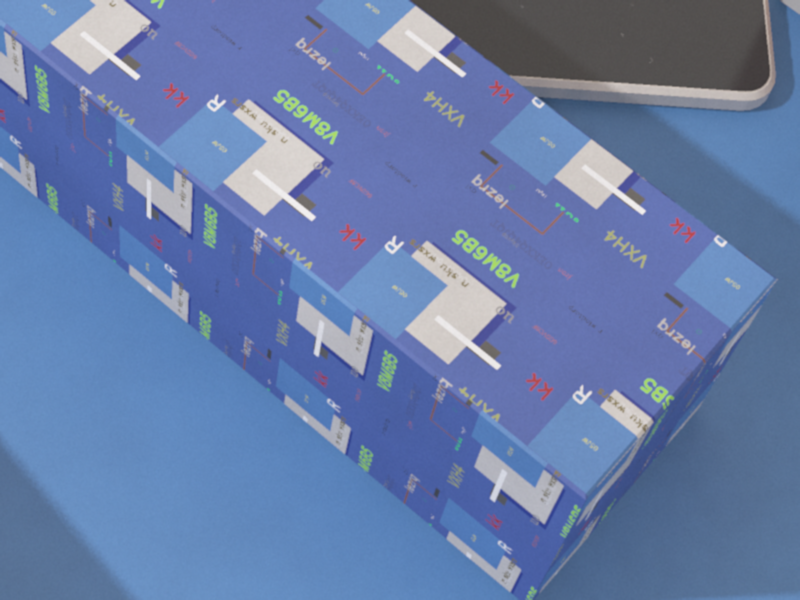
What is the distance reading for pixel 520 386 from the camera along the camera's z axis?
41.4 cm

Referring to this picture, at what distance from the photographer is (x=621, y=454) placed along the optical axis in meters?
0.410

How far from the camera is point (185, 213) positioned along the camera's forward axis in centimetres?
44.5

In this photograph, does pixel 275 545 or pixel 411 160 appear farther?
pixel 275 545

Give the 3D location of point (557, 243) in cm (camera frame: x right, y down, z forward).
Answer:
(3.5, -1.3, 43.2)

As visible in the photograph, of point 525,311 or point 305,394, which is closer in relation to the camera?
point 525,311

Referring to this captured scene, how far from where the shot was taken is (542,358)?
0.418 meters

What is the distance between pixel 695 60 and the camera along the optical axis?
53.9 cm

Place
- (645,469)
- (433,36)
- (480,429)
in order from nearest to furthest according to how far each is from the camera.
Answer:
(480,429)
(433,36)
(645,469)

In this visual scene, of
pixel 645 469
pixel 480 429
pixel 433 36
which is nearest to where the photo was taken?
pixel 480 429

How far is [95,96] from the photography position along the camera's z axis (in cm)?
43.6

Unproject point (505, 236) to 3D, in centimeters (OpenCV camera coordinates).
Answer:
(2.4, -1.4, 43.1)

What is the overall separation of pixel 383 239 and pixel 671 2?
0.161 metres

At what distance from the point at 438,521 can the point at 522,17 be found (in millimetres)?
153

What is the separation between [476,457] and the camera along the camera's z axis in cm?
42.8

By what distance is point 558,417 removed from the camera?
0.412 meters

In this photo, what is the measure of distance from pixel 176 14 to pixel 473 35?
113 mm

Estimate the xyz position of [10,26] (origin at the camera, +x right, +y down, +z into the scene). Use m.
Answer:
(-0.089, -0.063, 0.442)

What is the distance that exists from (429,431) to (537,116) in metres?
0.078

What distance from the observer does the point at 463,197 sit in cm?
43.5

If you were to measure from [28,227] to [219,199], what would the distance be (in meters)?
0.092

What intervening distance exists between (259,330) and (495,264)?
0.220 feet
